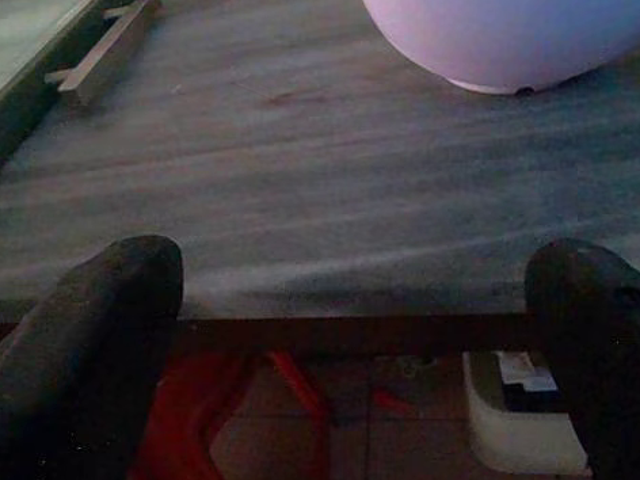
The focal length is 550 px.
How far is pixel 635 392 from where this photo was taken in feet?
0.230

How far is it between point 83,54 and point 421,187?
0.739ft

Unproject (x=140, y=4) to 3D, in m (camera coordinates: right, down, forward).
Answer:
(-0.111, -0.146, 0.339)

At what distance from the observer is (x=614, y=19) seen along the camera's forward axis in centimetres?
16.6

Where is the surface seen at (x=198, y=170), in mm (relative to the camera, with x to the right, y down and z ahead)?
(-47, -27, 216)

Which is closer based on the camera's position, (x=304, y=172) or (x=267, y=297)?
(x=267, y=297)

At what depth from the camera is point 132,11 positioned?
1.088ft

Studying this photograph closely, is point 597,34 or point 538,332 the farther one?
point 597,34

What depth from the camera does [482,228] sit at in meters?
0.170

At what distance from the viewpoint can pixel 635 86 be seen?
212 mm

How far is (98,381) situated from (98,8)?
0.334 meters

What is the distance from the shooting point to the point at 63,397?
0.198 ft

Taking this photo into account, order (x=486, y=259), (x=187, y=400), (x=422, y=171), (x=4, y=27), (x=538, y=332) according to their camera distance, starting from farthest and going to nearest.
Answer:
1. (x=187, y=400)
2. (x=4, y=27)
3. (x=422, y=171)
4. (x=486, y=259)
5. (x=538, y=332)

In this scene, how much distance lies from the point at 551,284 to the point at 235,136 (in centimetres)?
16.4

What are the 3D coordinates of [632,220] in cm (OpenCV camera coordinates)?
(9.3, -0.6, 16.4)

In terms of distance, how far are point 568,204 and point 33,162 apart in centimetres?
21.5

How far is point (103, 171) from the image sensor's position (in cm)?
22.7

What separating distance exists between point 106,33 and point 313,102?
0.478ft

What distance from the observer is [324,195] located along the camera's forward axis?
0.192m

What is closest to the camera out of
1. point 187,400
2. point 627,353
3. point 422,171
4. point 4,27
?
point 627,353

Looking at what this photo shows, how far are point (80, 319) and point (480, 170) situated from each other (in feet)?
0.501

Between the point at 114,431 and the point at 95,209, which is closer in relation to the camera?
the point at 114,431

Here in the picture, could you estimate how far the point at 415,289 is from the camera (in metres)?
0.158
